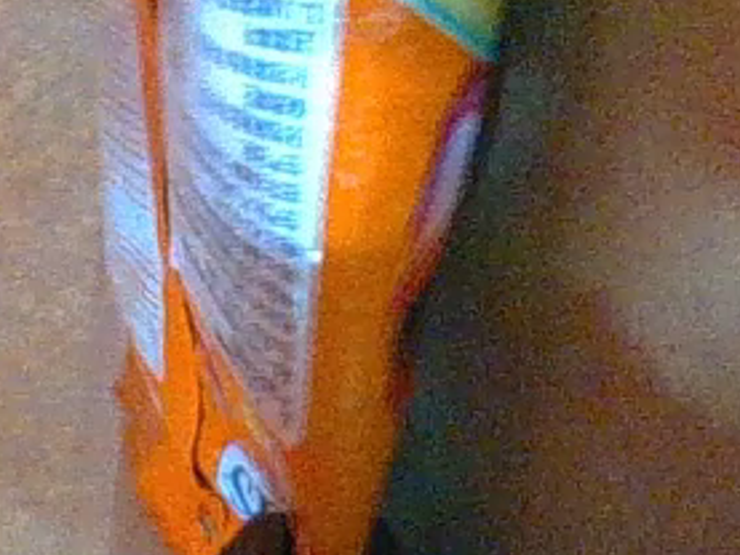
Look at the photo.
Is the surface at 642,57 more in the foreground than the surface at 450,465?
Yes
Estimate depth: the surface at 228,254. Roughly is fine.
About 113 millimeters
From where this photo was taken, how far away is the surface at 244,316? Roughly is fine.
About 114 millimeters
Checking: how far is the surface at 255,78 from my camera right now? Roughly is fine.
About 101 millimeters
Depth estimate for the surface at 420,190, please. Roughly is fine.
About 100 millimeters
